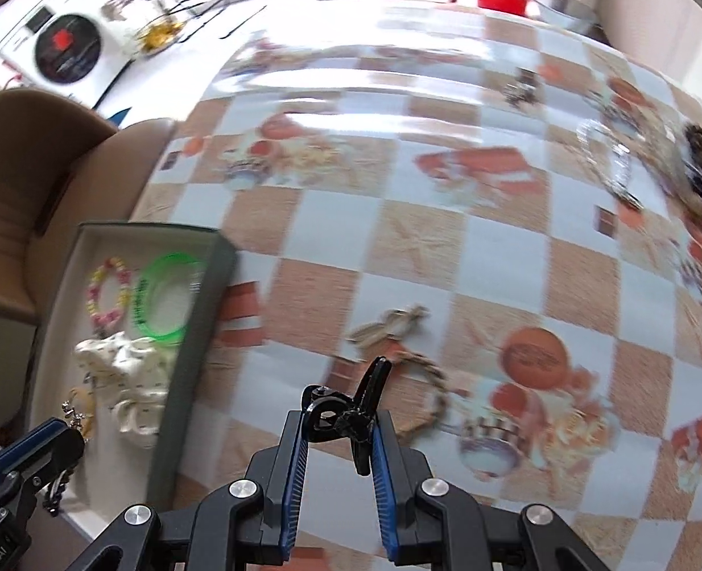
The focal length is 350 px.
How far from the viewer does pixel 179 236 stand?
272 millimetres

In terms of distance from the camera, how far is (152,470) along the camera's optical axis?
0.194 m

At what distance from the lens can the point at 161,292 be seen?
0.899 feet

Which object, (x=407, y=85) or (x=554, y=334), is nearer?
(x=554, y=334)

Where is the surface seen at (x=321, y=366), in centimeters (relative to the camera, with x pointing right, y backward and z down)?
(-2.0, -23.5, 5.5)

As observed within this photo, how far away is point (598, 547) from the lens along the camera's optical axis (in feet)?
0.495

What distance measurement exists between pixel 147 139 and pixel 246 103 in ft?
1.217

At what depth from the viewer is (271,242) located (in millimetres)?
276

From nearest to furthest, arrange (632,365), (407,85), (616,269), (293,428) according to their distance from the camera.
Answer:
1. (293,428)
2. (632,365)
3. (616,269)
4. (407,85)

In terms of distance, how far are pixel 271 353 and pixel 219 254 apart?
85mm

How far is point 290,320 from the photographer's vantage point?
9.88 inches

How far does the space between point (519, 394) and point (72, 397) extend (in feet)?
1.320

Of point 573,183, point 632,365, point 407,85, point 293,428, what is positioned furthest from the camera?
point 407,85

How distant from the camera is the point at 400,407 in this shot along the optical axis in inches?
8.53

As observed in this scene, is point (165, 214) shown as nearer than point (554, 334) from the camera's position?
No

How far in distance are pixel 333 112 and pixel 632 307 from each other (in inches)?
12.27

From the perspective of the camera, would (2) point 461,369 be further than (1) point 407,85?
No

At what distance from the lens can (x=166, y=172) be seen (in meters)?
0.335

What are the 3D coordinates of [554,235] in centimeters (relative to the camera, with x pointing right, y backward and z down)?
(15.5, -23.5, -4.3)

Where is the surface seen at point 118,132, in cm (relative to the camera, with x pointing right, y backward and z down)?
(-51.3, -61.2, -36.8)

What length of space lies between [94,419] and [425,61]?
0.491 m

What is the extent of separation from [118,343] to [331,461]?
0.189 metres

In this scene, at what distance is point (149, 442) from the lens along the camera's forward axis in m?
0.210
